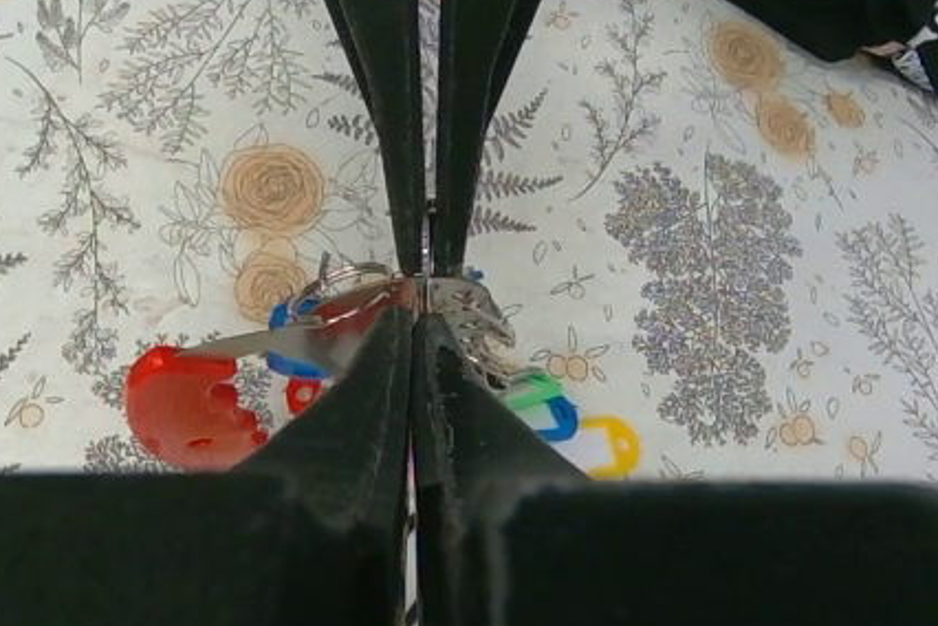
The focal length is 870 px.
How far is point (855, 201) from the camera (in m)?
0.39
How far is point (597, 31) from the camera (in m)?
0.40
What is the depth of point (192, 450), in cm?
23.1
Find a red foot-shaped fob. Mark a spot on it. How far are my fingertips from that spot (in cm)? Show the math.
Where the fingertips would meet: pixel (413, 333), depth ≈ 14.9 cm
Red foot-shaped fob: pixel (186, 419), depth ≈ 20.9 cm
Forward = object depth - fingertip depth = 20.9 - 14.9 = 6.0 cm
Right of the fingertips ≈ -5.5 cm
Down from the fingertips ≈ 2.8 cm
Distance = sqrt(forward^2 + right^2 + down^2) = sqrt(6.0^2 + (-5.5)^2 + 2.8^2) = 8.6 cm
